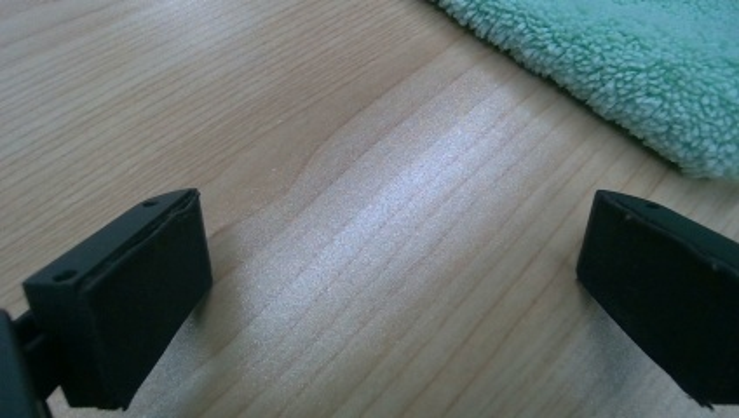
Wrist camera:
Prompt: Depth reading at pixel (579,161)?
Response: 11 cm

Prompt: How far away does pixel (389,220) sit from the point where this was shot?
Response: 10 cm

Prompt: Let me know the depth of pixel (269,356).
Response: 9 cm

Prompt: Give the depth of pixel (551,326) relative to the camera.
Response: 9 cm

Prompt: What depth does the camera see pixel (311,101) at?
Response: 12 cm

Prompt: Let me know whether pixel (469,140) is farther from the camera than 23 cm.
Response: No

Prompt: Distance of pixel (337,161) from the lens?
Response: 11 cm

Prompt: Measure pixel (389,220) to pixel (551,326), straight line.
Response: 5 cm

